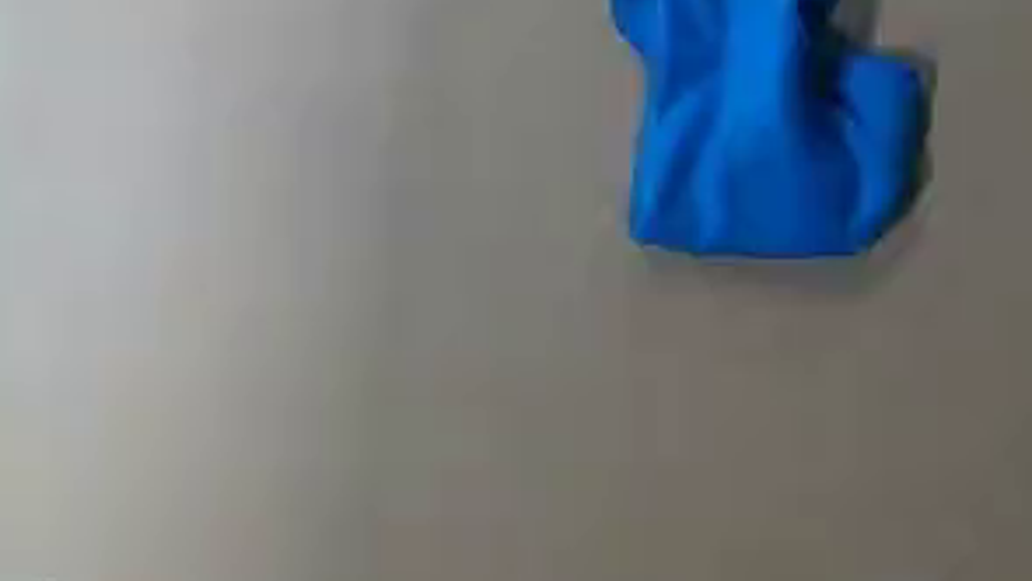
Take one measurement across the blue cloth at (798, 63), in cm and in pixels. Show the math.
Real span ≈ 10.9 cm
Endpoints: (645, 63), (911, 63)
Apparent span = 911 − 645 = 266 px
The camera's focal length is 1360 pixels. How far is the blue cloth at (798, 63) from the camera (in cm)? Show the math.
Distance = focal length × real span / apparent span = 1360 × 10.9 / 266 = 55.7 cm
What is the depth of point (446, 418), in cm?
59.5
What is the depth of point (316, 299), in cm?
58.9
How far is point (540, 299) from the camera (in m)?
0.587
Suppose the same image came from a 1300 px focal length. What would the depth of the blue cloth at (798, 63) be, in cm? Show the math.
Distance = focal length × real span / apparent span = 1300 × 10.9 / 266 = 53.3 cm
